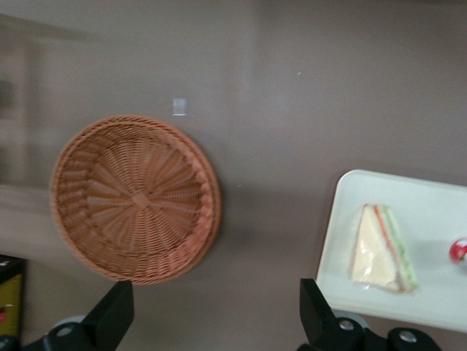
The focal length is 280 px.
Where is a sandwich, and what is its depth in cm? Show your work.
Location: (383, 248)
Endpoints: (383, 288), (392, 213)
Apparent span = √((392 − 383)² + (288 − 213)²) = 76 px
Real span ≈ 14.4 cm
Depth = focal length × real span ÷ apparent span = 280 × 14.4 ÷ 76 = 53.1 cm
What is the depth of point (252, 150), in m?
0.510
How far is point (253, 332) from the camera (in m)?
0.562
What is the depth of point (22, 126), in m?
0.527
